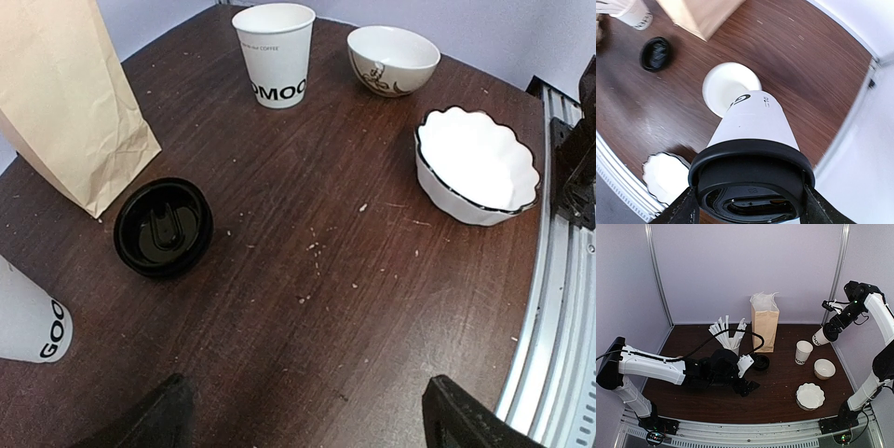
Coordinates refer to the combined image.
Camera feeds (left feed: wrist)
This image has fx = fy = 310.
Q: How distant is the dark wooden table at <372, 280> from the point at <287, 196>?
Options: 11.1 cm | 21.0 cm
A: 11.1 cm
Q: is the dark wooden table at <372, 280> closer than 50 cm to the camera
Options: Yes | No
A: Yes
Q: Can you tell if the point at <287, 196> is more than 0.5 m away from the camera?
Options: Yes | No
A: No
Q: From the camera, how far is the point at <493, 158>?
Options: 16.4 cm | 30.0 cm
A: 30.0 cm
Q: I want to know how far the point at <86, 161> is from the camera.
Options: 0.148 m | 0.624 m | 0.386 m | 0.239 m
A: 0.239 m
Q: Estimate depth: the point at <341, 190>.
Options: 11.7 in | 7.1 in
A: 11.7 in
